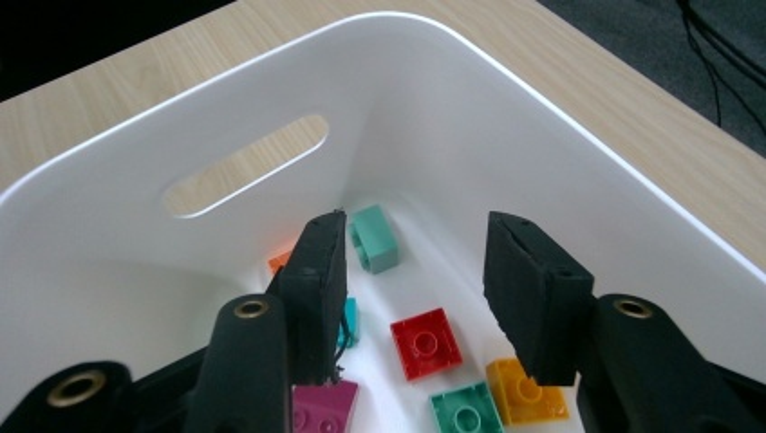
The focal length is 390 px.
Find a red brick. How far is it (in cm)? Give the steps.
Position in the image: (429, 345)
Edge pixels: (417, 317), (435, 371)
Span in pixels = √((435 - 417)² + (371 - 317)²) = 57 px
Real span ≈ 3.1 cm
Distance from the camera = focal length · real span / span in pixels = 390 · 3.1 / 57 = 21.2 cm
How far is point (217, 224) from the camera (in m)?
0.198
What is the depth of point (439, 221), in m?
0.247
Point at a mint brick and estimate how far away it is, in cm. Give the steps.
Position in the image: (374, 237)
Edge pixels: (362, 210), (386, 269)
Span in pixels = √((386 - 362)² + (269 - 210)²) = 64 px
Real span ≈ 4.0 cm
Distance from the camera = focal length · real span / span in pixels = 390 · 4.0 / 64 = 24.4 cm
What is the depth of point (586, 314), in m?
0.071
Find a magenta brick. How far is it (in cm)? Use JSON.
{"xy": [322, 406], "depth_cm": 19.5}
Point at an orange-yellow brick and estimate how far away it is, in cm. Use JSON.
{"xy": [519, 390], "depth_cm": 20.0}
